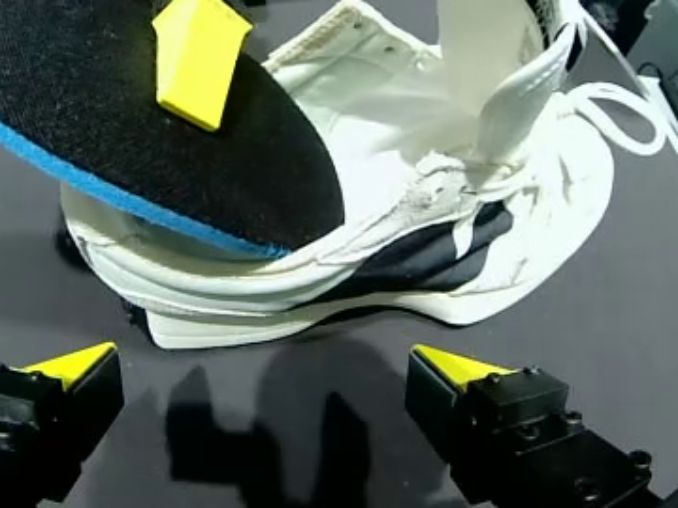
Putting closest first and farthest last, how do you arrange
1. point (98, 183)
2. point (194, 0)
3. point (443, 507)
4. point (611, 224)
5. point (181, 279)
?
point (98, 183)
point (194, 0)
point (181, 279)
point (443, 507)
point (611, 224)

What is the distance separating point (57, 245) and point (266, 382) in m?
0.148

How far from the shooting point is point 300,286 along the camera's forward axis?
0.125 m

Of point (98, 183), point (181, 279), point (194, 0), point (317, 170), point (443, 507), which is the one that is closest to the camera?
point (98, 183)

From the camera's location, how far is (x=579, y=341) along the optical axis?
0.702 feet

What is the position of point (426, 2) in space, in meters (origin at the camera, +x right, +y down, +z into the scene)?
(0.093, -0.238, 0.324)

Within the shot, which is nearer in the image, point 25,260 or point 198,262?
point 198,262

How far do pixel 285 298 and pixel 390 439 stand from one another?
10.5 cm

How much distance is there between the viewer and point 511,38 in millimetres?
111

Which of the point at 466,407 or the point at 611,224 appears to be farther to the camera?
the point at 611,224

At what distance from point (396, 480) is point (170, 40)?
0.682ft

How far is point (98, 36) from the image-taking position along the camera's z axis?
79 millimetres

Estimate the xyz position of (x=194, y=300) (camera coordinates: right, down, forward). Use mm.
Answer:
(-47, 16, 125)

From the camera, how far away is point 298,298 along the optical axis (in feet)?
0.439

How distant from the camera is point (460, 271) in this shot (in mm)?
169

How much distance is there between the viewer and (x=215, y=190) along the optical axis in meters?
0.097

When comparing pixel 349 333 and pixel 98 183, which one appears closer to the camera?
pixel 98 183

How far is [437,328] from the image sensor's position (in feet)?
0.682

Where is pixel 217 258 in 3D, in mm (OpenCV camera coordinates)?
(-37, 2, 118)

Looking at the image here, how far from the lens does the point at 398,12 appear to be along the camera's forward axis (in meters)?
0.310

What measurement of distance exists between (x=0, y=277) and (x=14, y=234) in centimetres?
3.0

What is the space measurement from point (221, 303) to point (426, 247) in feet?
0.244

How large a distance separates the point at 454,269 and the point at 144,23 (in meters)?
0.150
